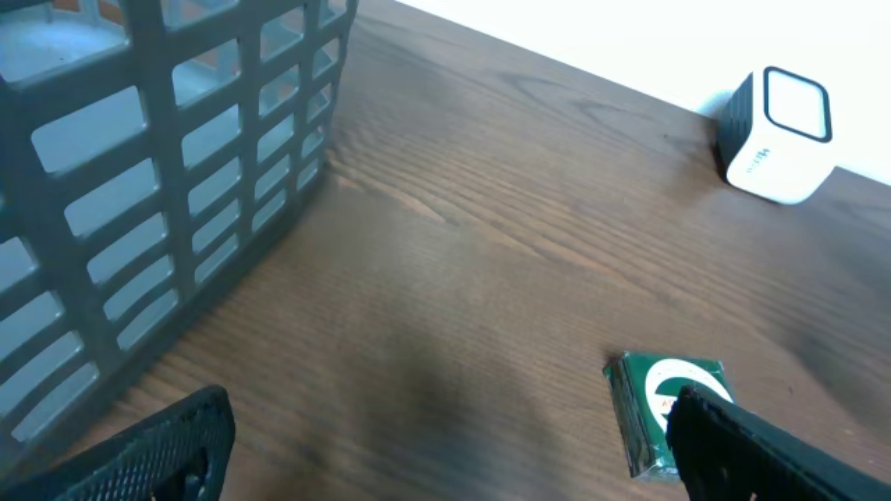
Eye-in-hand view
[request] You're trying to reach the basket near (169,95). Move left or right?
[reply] Left.
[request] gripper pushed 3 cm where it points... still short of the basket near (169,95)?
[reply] Yes.
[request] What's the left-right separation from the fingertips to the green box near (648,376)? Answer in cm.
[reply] 10.9 cm right.
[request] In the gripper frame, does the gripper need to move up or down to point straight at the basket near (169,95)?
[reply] Up.
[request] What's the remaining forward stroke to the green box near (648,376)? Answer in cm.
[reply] 12.1 cm.
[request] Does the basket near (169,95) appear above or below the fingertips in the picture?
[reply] Above.
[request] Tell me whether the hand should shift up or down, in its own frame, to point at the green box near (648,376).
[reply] Down.
